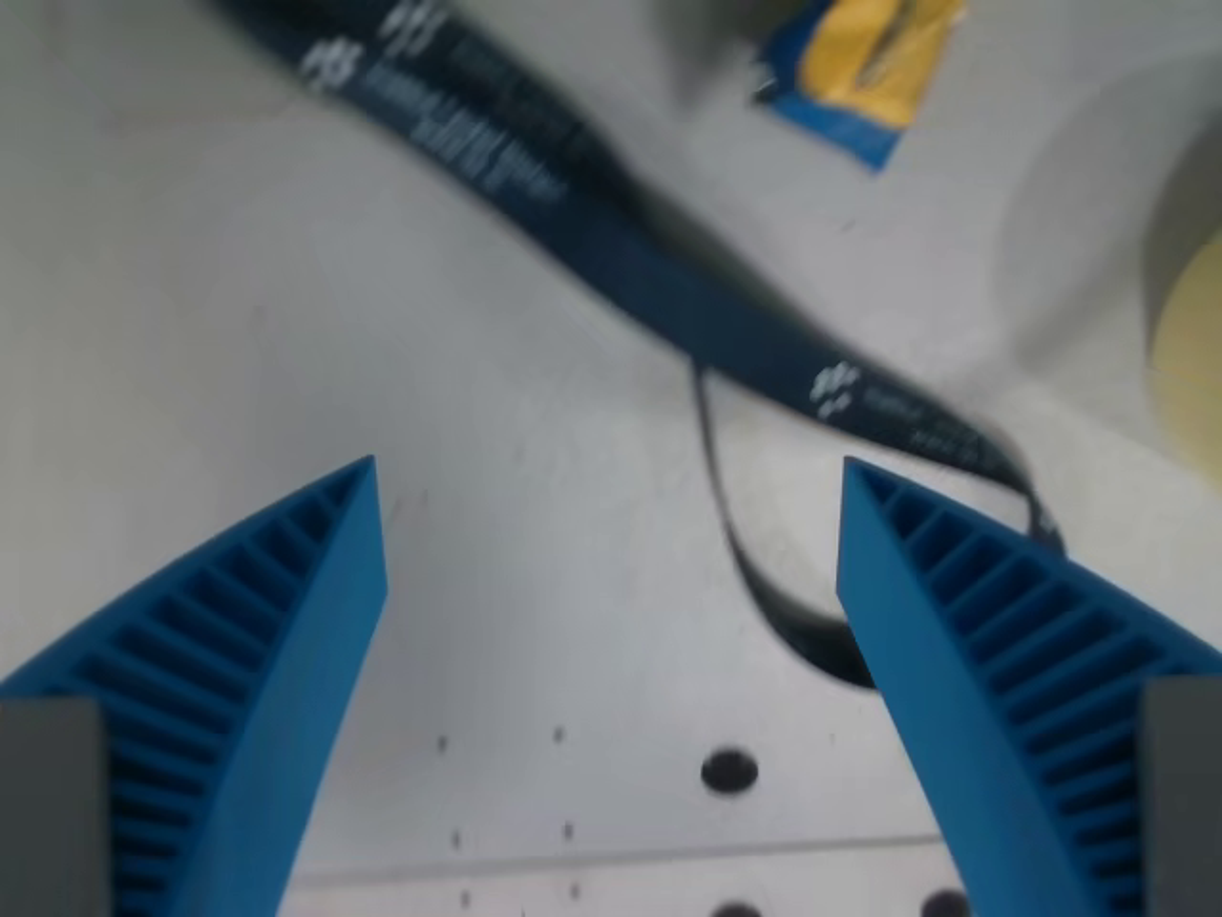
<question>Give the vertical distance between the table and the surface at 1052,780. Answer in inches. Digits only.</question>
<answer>8.3</answer>
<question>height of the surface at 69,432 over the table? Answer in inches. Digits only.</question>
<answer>0.0</answer>
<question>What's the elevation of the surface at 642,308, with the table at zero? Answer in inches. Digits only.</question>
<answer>0.7</answer>
